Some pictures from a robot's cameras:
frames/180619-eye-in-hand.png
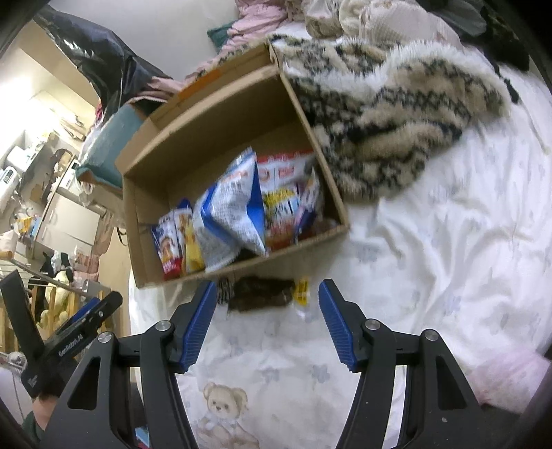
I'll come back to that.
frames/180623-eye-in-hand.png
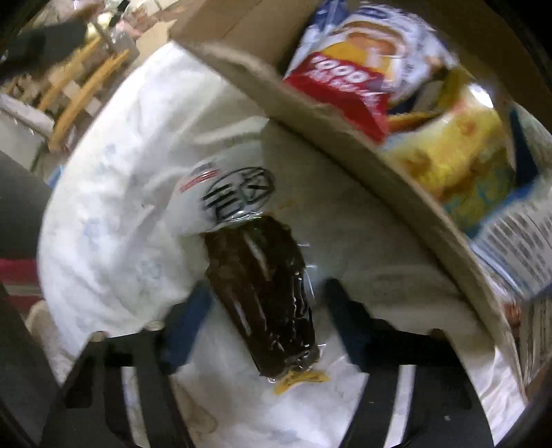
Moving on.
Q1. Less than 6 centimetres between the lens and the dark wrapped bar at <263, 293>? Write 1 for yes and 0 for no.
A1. 0

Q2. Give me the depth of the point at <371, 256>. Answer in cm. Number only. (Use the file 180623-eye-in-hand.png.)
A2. 11.3

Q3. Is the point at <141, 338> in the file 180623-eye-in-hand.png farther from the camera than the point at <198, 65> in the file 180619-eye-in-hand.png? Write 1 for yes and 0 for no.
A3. 0

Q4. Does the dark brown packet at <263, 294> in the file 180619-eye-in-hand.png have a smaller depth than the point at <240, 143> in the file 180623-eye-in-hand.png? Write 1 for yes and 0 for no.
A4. 0

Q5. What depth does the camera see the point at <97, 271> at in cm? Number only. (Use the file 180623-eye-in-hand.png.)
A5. 13.1

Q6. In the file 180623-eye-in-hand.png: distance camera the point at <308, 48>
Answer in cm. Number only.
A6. 7.8

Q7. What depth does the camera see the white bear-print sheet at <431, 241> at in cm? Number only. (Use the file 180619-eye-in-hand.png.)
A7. 17.8

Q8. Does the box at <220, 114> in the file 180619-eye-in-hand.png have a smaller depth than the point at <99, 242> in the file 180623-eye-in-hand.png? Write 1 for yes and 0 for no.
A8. 0

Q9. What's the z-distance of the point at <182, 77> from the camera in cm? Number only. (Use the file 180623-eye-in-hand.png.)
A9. 15.0

